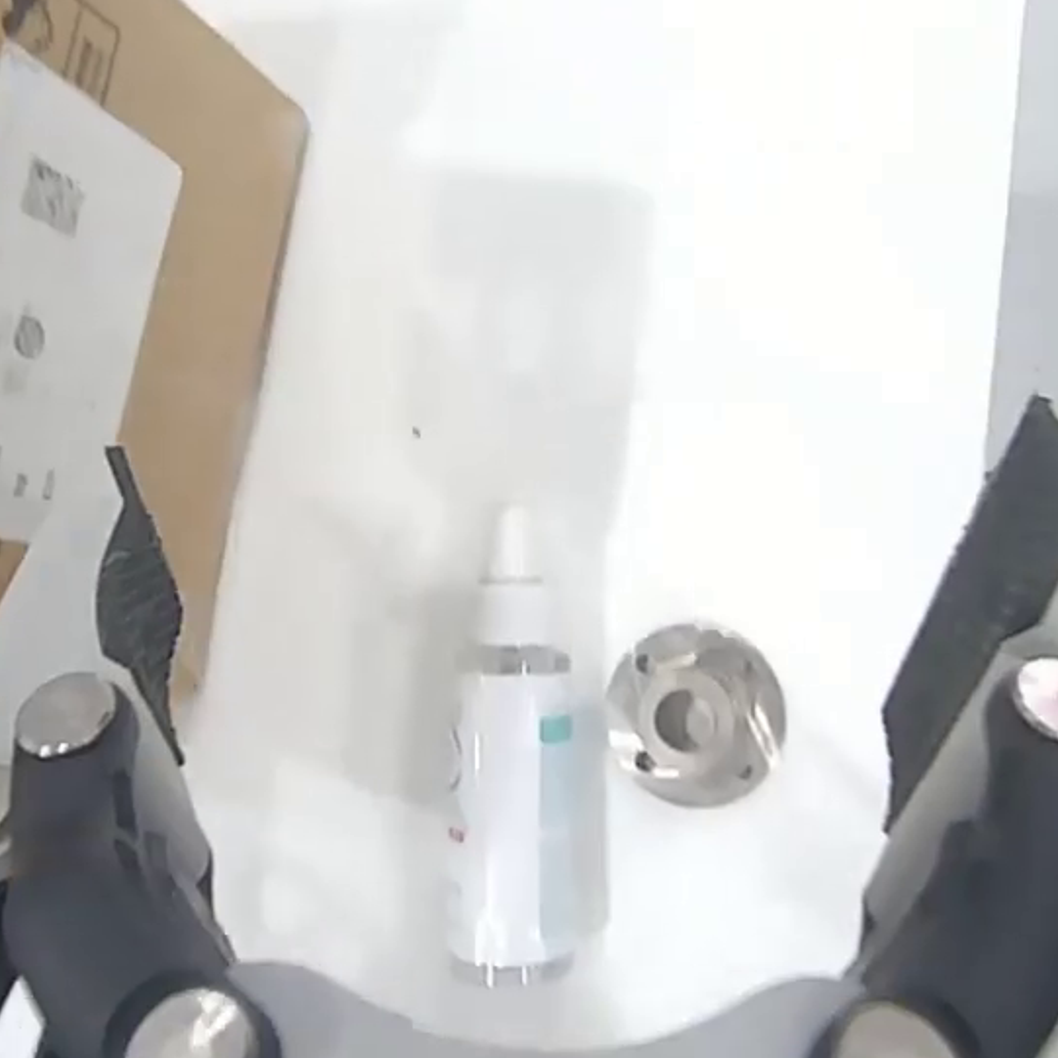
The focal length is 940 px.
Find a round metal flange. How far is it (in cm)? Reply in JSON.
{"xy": [699, 718], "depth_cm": 28.0}
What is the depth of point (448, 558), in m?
0.333
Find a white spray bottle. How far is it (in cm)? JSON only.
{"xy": [523, 781], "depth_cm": 27.5}
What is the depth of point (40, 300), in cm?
25.8
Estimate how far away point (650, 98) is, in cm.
33.8
